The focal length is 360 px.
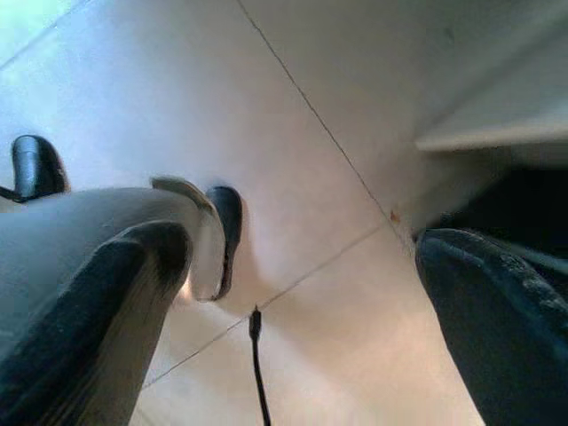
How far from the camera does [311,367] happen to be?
0.670 m

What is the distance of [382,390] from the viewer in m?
0.687

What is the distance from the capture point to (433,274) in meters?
0.092

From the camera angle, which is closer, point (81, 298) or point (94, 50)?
point (81, 298)

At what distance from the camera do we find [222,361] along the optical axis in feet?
2.153

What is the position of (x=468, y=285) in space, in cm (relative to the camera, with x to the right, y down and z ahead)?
(3.9, 1.6, 7.7)

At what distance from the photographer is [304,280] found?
640 mm

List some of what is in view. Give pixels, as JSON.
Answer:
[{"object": "thin dark cable", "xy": [259, 374]}]

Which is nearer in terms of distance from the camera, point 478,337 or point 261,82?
point 478,337

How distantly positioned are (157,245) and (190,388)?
679 millimetres

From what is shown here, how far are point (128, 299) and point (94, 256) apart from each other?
0.013 metres

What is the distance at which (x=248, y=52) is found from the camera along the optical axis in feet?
1.924

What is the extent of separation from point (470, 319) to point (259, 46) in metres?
0.590

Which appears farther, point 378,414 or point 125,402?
point 378,414

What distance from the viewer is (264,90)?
59.4 centimetres

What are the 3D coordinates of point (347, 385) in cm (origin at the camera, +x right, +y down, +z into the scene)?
(12.1, 33.7, 68.3)

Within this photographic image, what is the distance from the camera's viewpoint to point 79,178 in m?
0.609

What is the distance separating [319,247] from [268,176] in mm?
156
